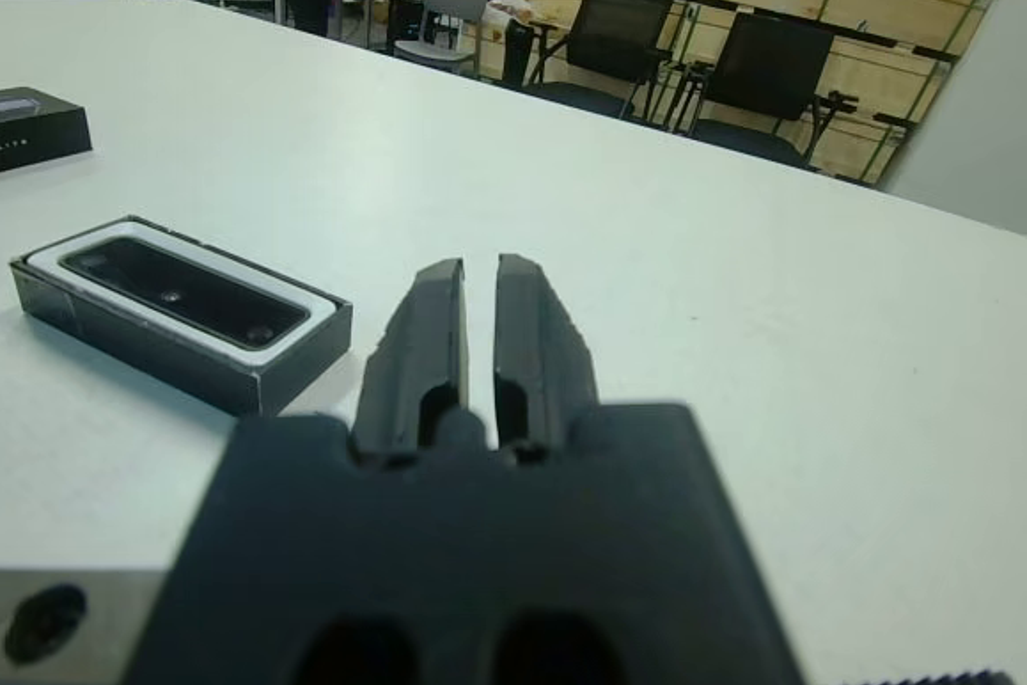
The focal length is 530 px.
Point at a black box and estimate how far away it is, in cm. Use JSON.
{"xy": [181, 350], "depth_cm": 16.0}
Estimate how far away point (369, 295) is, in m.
0.235
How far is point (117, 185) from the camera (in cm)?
28.0
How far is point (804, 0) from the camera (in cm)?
245.7
